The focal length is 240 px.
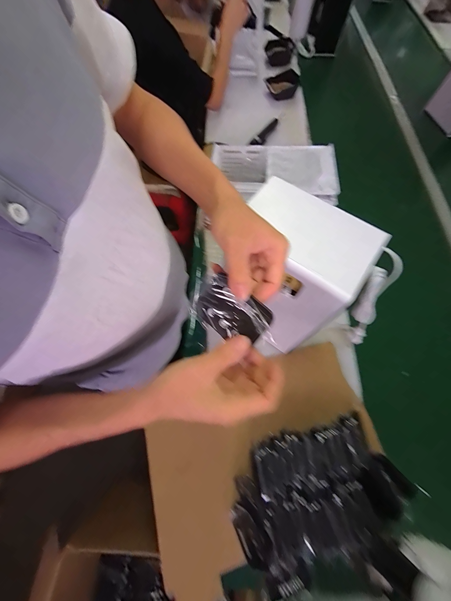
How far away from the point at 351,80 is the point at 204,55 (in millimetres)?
839

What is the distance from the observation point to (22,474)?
548 millimetres

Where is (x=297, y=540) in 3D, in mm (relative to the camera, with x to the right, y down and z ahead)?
(130, 432, 425)

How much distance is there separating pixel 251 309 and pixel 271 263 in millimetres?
53

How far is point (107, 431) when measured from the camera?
0.806ft

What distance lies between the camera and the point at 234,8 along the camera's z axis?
897 mm

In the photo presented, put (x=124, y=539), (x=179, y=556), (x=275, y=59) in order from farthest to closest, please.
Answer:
(x=275, y=59) → (x=124, y=539) → (x=179, y=556)

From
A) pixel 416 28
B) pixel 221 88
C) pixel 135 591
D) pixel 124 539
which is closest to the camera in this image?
pixel 124 539

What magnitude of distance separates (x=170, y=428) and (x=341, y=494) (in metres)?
0.364

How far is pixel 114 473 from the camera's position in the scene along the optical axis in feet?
2.114

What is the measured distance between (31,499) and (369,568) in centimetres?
71.8

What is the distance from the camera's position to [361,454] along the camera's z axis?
48.1 centimetres

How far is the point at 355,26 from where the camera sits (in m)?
1.495

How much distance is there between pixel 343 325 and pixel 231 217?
53.9 cm

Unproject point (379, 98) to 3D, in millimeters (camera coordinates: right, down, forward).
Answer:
(778, -1020, 1196)

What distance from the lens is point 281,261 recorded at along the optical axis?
25.6cm

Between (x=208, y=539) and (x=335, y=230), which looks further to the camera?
(x=208, y=539)

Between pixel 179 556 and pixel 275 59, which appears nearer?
pixel 179 556

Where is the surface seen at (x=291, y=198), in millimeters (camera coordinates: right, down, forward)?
(113, -174, 405)

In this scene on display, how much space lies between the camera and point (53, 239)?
0.171 meters

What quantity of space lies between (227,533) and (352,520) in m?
0.235

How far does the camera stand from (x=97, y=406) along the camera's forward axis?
0.879 feet
